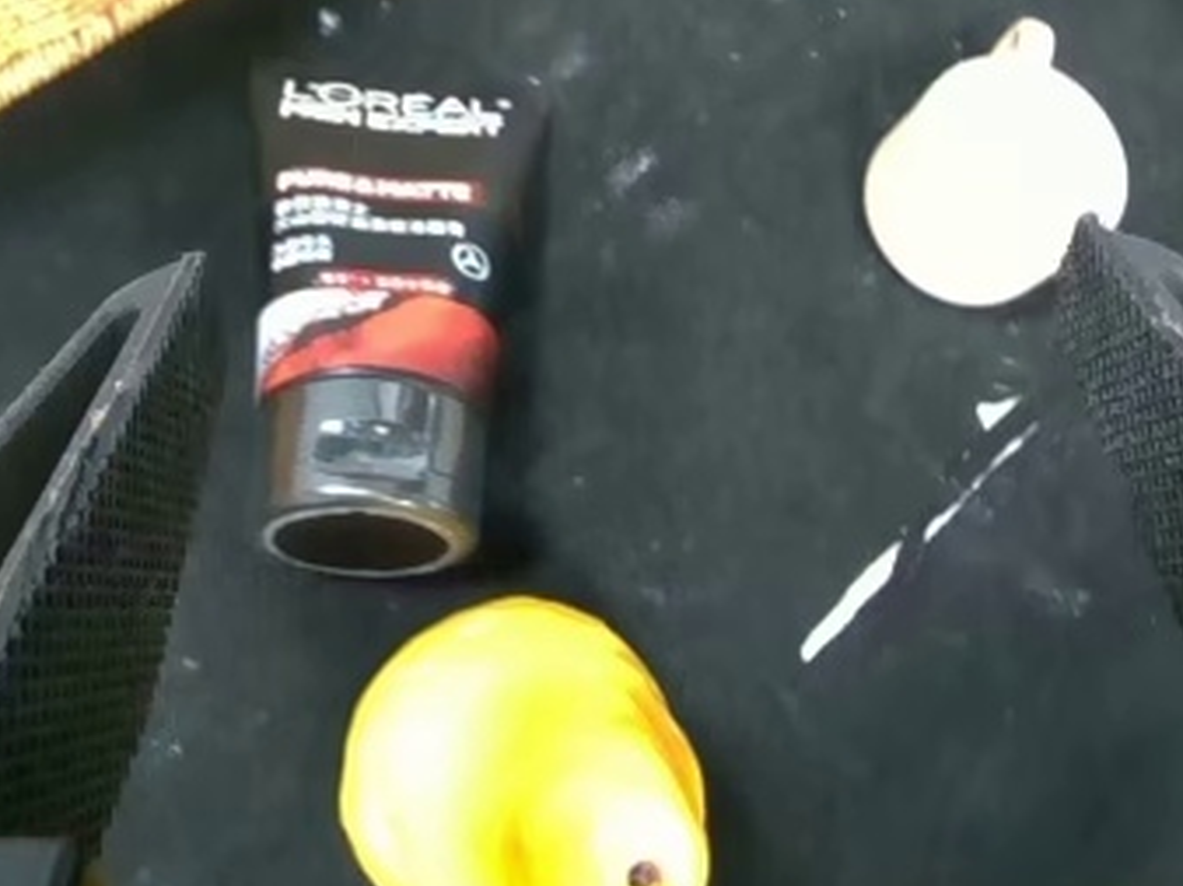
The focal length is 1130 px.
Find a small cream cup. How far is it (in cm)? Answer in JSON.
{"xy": [988, 180], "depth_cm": 27.7}
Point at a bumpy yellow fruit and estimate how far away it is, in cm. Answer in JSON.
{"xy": [516, 775], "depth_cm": 18.9}
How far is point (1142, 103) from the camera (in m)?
0.333
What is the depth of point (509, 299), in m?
0.284
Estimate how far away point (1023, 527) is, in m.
0.287
